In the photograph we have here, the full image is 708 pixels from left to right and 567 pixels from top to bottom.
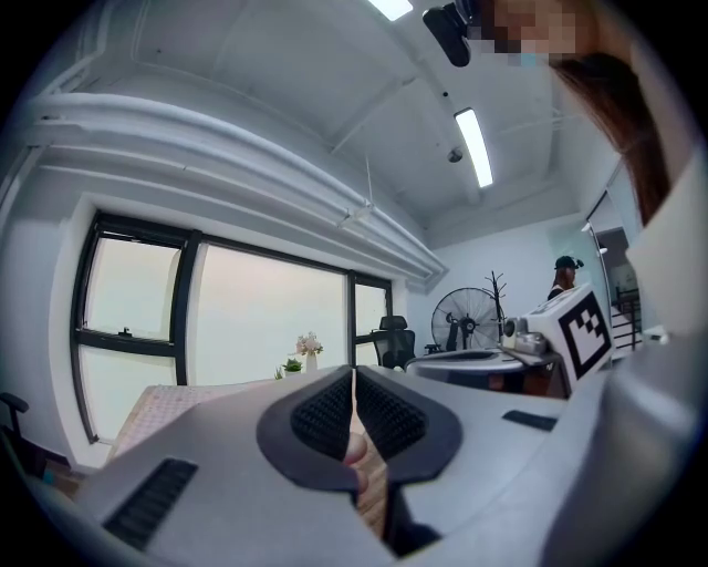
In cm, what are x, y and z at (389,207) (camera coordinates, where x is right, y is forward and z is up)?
(60.5, 260.2, 126.6)

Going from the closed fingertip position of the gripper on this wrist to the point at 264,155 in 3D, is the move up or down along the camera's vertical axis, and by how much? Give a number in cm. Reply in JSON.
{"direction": "up", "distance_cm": 75.1}

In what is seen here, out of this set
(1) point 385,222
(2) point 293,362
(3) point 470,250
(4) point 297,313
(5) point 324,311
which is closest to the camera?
(2) point 293,362

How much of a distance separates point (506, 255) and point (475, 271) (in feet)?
2.106

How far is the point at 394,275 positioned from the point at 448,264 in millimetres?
1443

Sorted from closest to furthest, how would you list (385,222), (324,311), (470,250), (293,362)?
(293,362), (385,222), (324,311), (470,250)

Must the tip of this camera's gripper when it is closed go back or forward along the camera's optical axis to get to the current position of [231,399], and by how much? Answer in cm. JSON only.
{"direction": "back", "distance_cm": 5.2}

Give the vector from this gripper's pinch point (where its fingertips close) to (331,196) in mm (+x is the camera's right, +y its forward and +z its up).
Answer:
(-168, 1009, 682)

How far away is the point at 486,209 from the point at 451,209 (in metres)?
0.737

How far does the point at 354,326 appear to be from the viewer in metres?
2.053

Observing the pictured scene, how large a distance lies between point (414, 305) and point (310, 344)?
2317mm

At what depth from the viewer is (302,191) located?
42.36 inches

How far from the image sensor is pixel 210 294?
3.631 feet

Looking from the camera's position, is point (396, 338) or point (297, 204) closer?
point (297, 204)

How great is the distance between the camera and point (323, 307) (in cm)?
188.6

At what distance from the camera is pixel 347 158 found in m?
1.960

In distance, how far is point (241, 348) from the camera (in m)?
1.212

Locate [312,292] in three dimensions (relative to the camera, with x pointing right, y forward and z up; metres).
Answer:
(-0.453, 1.812, -0.102)

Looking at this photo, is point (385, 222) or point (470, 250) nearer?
point (385, 222)

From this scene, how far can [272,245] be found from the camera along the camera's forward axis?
54.26 inches

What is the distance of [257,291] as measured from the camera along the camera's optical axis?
4.558ft

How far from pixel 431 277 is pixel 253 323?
3.232m

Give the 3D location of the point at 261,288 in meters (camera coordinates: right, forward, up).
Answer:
(-0.845, 1.423, -0.044)

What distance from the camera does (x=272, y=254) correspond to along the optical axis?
58.54 inches

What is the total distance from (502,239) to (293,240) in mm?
3433

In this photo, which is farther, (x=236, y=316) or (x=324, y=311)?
(x=324, y=311)

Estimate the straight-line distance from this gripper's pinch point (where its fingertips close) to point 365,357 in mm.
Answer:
2269
